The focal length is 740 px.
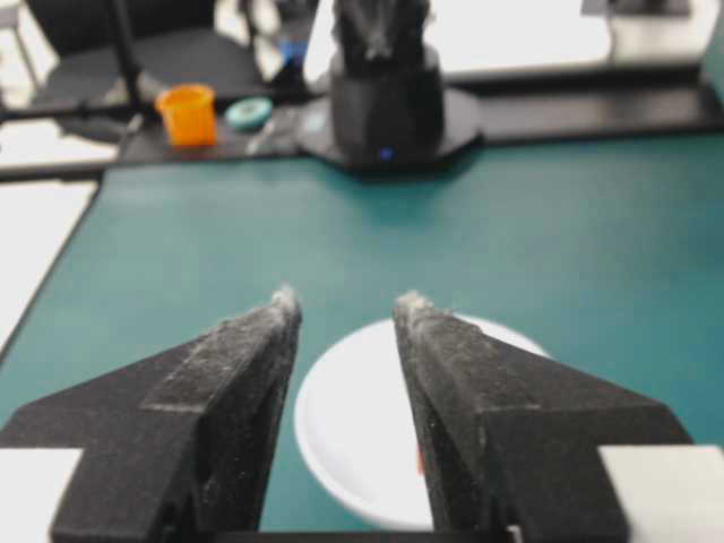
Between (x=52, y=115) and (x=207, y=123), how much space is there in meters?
0.20

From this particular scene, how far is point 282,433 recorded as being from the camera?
0.49 m

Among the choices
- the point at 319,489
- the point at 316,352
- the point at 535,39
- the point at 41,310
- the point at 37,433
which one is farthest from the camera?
the point at 535,39

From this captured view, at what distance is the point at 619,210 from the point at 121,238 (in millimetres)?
472

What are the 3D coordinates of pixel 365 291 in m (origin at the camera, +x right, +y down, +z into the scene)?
(0.007, 0.008, 0.609)

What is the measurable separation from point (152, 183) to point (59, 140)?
20.9 cm

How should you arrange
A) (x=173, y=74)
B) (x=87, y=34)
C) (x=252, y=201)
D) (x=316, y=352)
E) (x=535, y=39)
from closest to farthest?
(x=316, y=352), (x=252, y=201), (x=535, y=39), (x=173, y=74), (x=87, y=34)

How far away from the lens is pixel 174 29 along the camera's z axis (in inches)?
68.01

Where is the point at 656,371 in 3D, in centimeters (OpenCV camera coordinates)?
(20.7, 6.2, 51.0)

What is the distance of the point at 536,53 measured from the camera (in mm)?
989

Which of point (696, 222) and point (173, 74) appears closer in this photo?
point (696, 222)

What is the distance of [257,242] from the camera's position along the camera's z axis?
682mm

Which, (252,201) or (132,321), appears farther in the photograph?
(252,201)

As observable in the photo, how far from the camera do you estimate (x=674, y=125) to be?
80.7 centimetres

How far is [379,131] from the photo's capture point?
760mm

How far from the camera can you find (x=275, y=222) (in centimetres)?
71.1

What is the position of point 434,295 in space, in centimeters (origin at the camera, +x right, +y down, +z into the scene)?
(6.3, 1.1, 59.8)

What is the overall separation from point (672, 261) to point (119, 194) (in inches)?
21.57

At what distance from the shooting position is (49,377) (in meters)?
0.55

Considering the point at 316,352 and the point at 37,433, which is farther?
the point at 316,352

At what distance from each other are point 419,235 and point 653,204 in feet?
0.74

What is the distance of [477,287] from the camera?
0.60m

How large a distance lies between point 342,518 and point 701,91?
2.367ft
